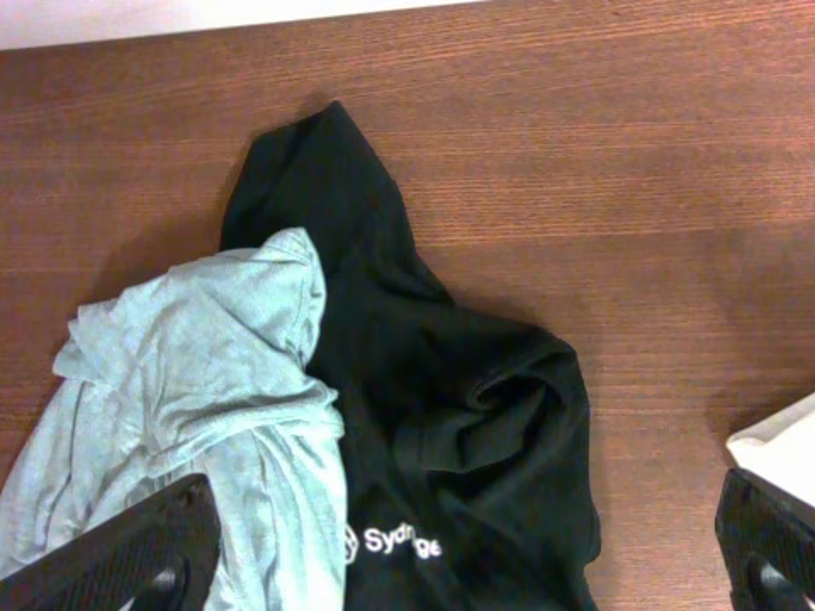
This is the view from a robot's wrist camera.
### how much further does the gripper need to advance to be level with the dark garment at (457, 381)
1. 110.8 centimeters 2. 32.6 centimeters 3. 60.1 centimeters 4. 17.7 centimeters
4

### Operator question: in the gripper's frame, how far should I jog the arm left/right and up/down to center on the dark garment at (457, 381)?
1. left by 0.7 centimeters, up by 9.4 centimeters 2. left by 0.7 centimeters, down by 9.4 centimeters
2

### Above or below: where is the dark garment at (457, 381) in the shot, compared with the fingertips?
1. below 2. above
2

